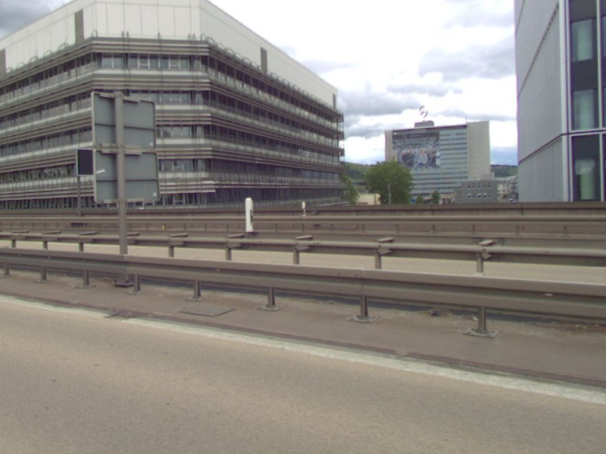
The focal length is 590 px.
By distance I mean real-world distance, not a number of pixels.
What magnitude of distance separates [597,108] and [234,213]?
24882 millimetres

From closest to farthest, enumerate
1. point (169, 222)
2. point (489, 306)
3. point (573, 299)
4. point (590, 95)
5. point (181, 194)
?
point (573, 299) → point (489, 306) → point (169, 222) → point (590, 95) → point (181, 194)

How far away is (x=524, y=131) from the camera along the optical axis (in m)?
74.3

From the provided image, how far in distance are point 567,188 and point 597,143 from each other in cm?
311

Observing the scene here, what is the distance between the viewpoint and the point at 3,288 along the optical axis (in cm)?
1011

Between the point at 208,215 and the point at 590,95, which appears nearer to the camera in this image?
the point at 208,215

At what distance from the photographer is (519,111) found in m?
78.6

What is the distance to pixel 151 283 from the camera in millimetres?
9844

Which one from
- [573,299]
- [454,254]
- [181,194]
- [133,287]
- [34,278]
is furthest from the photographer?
[181,194]

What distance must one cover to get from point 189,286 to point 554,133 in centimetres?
4102

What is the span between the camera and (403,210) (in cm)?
2345

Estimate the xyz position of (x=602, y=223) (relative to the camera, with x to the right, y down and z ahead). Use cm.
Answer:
(850, -15, 1906)

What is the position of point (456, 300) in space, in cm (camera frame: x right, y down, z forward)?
(153, 72, 651)

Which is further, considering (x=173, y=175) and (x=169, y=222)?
(x=173, y=175)

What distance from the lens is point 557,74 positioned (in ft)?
138

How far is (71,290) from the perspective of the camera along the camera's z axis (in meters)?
9.73

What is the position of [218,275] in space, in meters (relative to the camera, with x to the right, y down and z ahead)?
(-1.17, 0.64, 7.95)

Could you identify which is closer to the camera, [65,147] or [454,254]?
[454,254]

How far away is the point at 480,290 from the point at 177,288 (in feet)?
16.4

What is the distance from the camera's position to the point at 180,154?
73206 mm

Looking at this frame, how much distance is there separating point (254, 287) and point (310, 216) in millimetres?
16776

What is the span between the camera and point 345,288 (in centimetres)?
705

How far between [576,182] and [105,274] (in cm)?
3619
